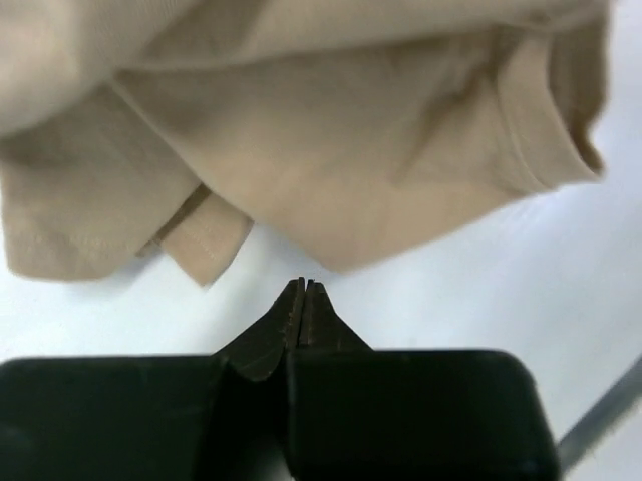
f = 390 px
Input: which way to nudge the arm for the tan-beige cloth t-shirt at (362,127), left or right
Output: Right.
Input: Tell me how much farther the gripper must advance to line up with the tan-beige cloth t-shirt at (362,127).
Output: 0.067 meters.
